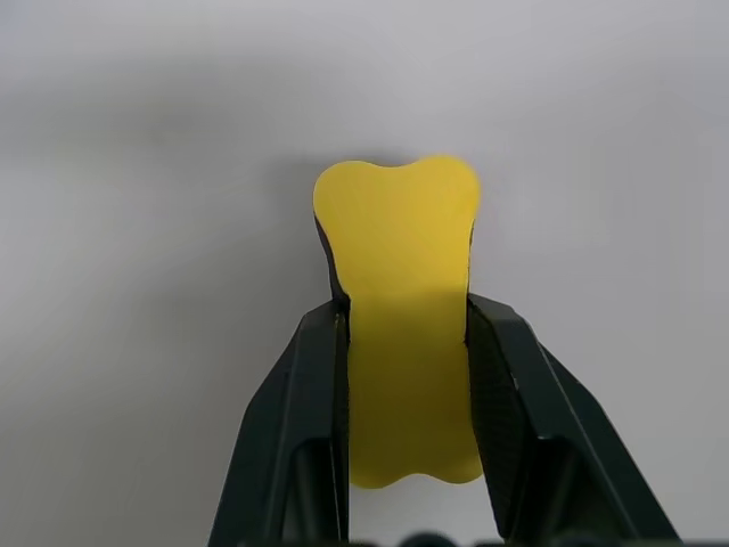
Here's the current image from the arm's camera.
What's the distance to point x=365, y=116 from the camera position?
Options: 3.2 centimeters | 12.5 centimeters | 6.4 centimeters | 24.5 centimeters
12.5 centimeters
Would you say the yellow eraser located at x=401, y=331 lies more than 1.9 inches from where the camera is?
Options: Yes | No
Yes
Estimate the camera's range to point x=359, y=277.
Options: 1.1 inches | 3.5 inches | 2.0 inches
3.5 inches
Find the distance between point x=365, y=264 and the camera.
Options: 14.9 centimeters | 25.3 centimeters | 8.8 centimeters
8.8 centimeters
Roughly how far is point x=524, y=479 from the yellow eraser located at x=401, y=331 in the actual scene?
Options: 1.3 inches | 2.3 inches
1.3 inches
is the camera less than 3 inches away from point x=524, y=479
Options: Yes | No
Yes
